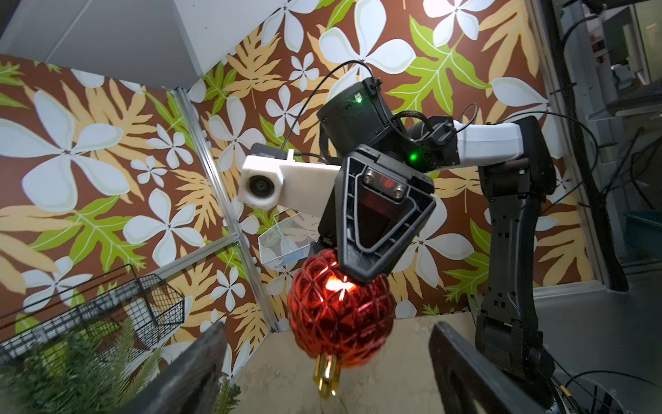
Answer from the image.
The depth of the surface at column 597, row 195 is 49.0 cm.
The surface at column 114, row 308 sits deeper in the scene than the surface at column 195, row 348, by 47.3 cm.
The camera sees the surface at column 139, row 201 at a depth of 66.0 cm.
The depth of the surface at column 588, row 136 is 47.5 cm.
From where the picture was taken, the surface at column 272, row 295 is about 95.3 cm away.
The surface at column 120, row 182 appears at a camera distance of 63.1 cm.
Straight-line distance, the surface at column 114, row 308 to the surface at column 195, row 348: 69.0 cm.
